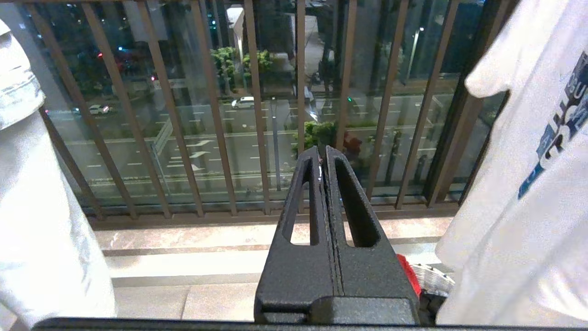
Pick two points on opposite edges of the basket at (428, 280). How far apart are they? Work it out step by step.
True size ≈ 7.2 cm
Edge pixels: (423, 289), (435, 269)
Size in pixels = √((435 − 423)² + (289 − 269)²) = 23 px
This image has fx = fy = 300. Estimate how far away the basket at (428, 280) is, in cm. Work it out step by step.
Depth = focal length × true size ÷ size in pixels = 300 × 7.2 ÷ 23 = 93.9 cm
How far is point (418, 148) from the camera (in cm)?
107.1
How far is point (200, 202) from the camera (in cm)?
118.2
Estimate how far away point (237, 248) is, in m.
1.193
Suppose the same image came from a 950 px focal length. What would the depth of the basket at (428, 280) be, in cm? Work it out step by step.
Depth = focal length × true size ÷ size in pixels = 950 × 7.2 ÷ 23 = 297.4 cm
